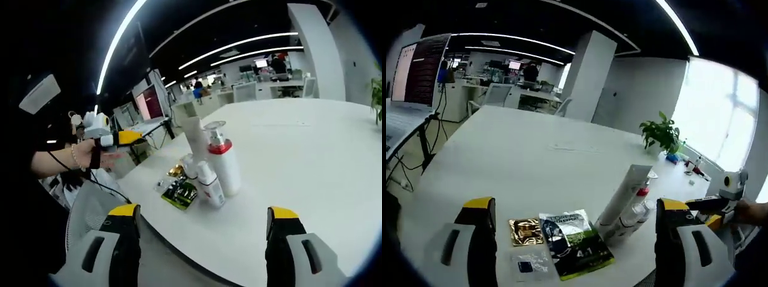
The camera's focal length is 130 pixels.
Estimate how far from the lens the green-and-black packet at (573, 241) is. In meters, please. 0.216 m
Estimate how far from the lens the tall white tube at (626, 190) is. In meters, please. 0.210 m
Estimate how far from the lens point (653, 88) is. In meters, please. 2.539 m
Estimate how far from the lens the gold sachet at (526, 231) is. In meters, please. 0.211 m
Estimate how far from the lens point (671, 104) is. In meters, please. 2.132 m
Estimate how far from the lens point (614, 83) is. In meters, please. 3.729 m
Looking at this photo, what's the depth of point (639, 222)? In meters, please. 0.211 m
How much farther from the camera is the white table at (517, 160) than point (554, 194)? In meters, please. 0.081 m
